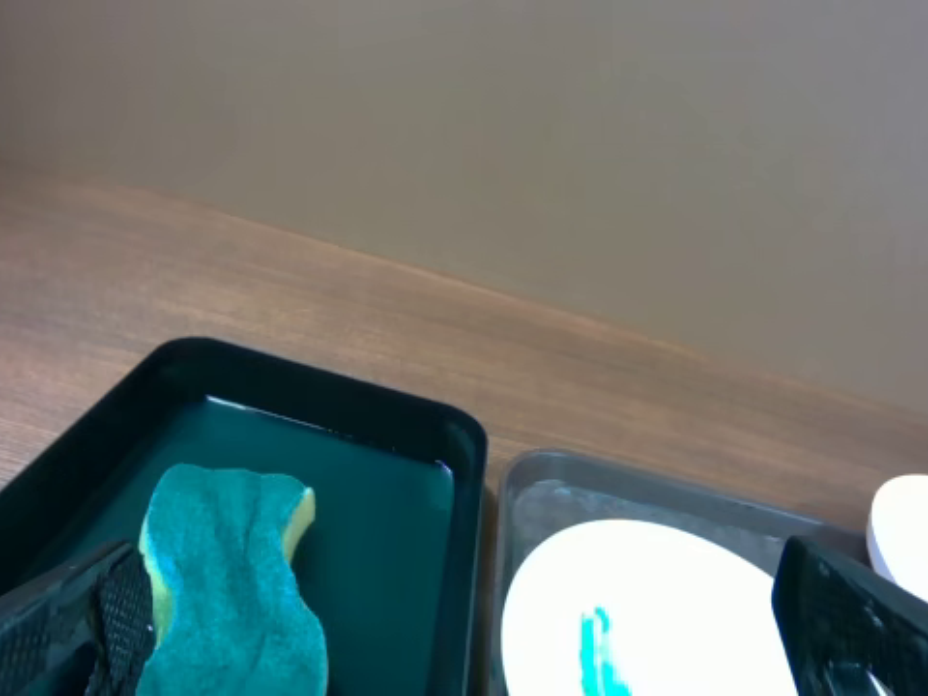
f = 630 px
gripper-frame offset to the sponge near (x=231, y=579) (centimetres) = 8.8 left, 11.1 down and 10.4 forward
